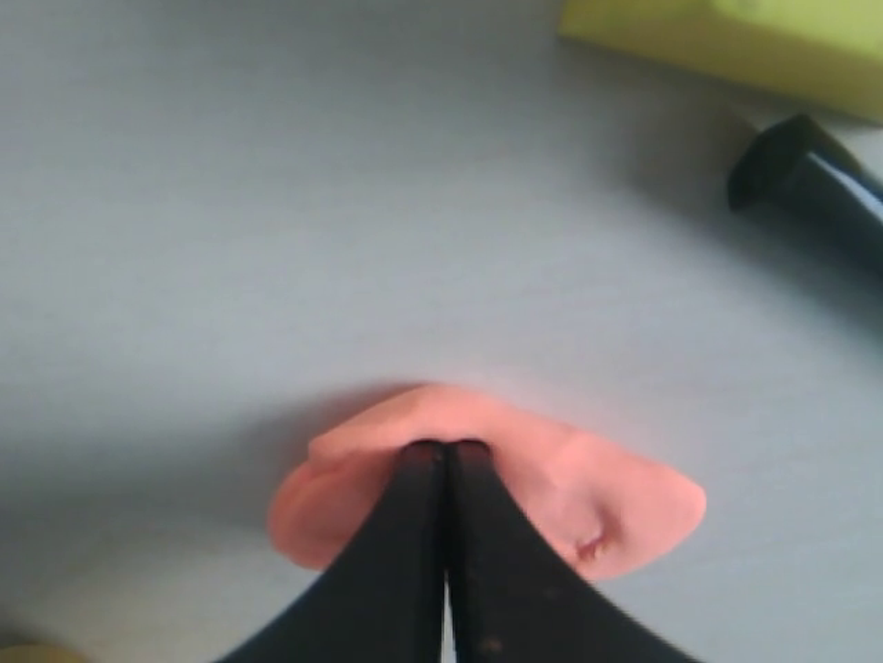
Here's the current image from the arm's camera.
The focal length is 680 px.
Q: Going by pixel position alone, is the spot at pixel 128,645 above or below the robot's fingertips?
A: below
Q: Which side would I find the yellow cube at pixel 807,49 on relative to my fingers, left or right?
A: right
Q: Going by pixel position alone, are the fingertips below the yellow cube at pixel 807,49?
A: yes
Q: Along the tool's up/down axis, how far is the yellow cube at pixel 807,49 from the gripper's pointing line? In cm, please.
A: 7.3cm up
